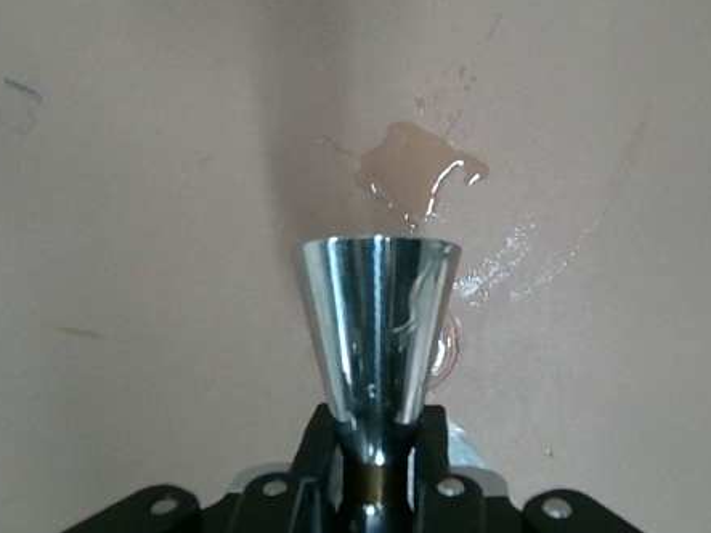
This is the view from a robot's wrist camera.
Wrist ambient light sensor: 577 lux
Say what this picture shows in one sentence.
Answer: A black gripper holds a shiny metal jigger above a pale, scuffed surface with puddles and smears of liquid on it.
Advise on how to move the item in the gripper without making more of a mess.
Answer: Keep it upright and move slowly.
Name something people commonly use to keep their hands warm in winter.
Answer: Gloves or mittens
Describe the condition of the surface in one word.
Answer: Wet
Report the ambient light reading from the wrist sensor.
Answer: The wrist sensor reads 577 lux of ambient light.
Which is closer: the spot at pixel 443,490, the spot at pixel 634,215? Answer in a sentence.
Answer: The spot at pixel 443,490 is in front.
